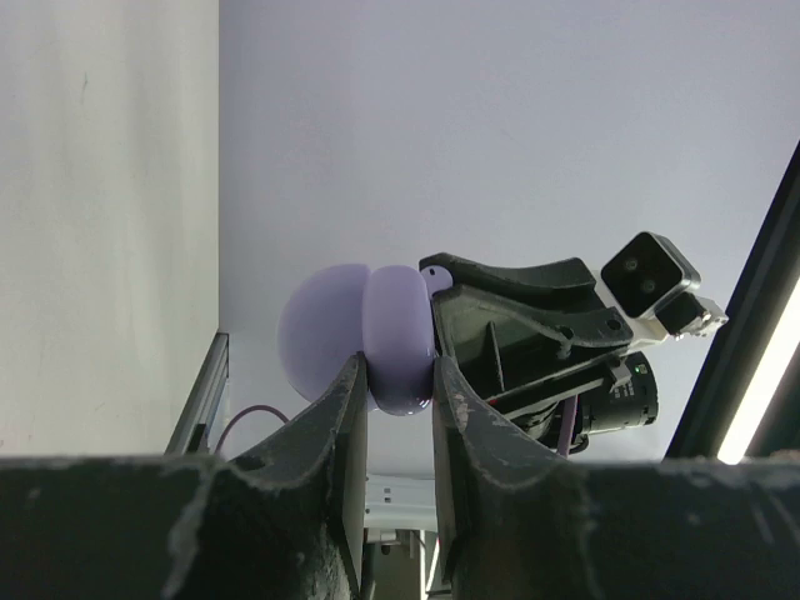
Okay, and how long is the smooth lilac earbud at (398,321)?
roughly 4.3 centimeters
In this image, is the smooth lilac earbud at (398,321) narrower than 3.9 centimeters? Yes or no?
yes
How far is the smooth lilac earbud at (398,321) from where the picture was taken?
roughly 13.4 centimeters
